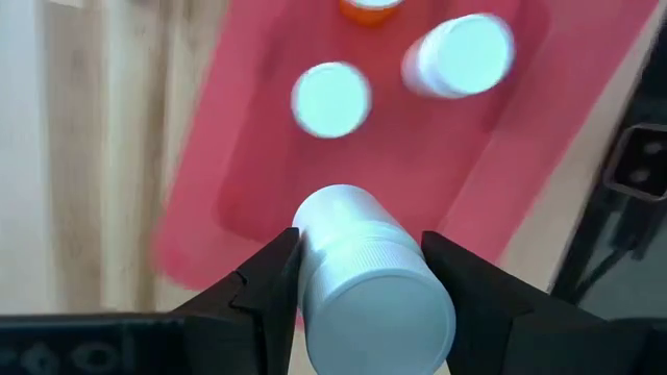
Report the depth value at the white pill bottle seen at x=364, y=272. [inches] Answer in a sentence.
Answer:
The estimated depth of the white pill bottle seen at x=364, y=272 from the camera is 2.8 inches.
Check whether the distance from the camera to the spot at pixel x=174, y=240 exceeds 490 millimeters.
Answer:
no
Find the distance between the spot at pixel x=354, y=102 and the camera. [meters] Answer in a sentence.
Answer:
The range from the camera to the spot at pixel x=354, y=102 is 0.163 meters.
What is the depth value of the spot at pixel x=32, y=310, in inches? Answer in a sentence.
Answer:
Along the camera's viewing axis, the spot at pixel x=32, y=310 is 11.1 inches out.
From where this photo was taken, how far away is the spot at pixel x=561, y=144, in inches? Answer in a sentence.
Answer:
Looking through the camera, the spot at pixel x=561, y=144 is about 6.8 inches away.
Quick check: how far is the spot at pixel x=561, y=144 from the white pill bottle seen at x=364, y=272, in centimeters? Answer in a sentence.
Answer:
Measured in 3D, the distance from the spot at pixel x=561, y=144 to the white pill bottle seen at x=364, y=272 is 15.7 centimeters.
